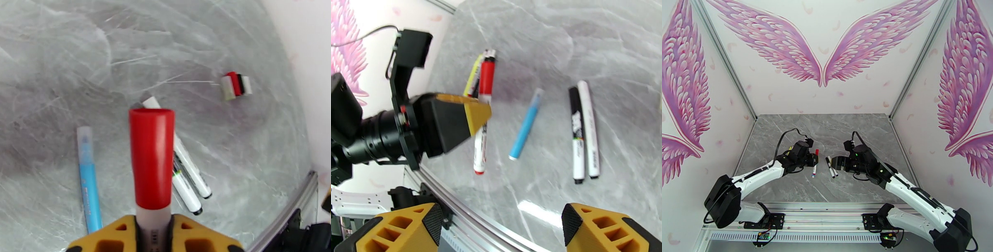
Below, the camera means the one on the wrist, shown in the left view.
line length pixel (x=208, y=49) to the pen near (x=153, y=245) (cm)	29.2
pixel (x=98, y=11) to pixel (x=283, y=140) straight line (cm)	43.0
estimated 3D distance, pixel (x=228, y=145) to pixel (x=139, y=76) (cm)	16.3
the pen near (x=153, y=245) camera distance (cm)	7.7
